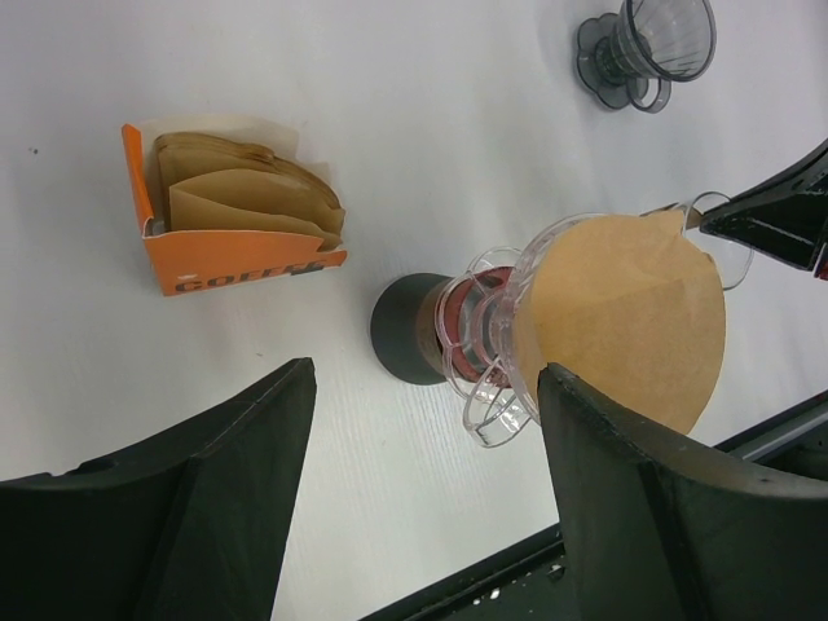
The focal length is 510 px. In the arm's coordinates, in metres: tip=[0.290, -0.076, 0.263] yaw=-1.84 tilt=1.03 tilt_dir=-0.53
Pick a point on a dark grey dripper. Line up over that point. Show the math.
Dark grey dripper: pixel (647, 45)
Where the gripper would land: (296, 369)
Error right in the image ~ 0.278 m
Error up in the image ~ 0.278 m
Image right, in the arm's axes = (cos(yaw), sin(yaw)) = (cos(-1.84), sin(-1.84)) = (-0.266, -0.964)
Image up, in the arm's axes = (-sin(yaw), cos(yaw)) = (0.964, -0.266)
Move = error right * image right + error up * image up = 0.278 * (-0.266, -0.964) + 0.278 * (0.964, -0.266) = (0.194, -0.342) m
New position = tip + move = (0.290, -0.076) + (0.194, -0.342) = (0.484, -0.418) m
Length of the move = sqrt(0.194**2 + (-0.342)**2) = 0.393 m
Lined up to begin with (within 0.02 m)? 0.393 >= 0.02, so no
